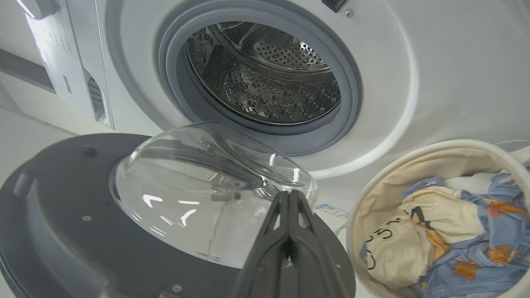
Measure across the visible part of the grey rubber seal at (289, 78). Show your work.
True size ≈ 29.8 cm
Endpoints: (160, 33), (360, 103)
Size in the image = sqrt((360 - 160)^2 + (103 - 33)^2) = 212 px
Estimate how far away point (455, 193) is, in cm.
37.9
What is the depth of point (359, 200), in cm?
49.9
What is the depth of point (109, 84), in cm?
41.3
